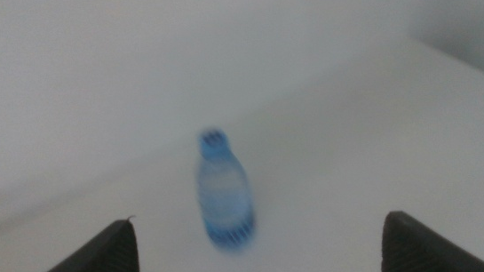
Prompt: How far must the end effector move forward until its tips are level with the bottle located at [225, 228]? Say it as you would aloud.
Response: Twenty-nine centimetres.

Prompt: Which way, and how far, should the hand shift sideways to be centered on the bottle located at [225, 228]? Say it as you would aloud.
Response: Left: three centimetres.

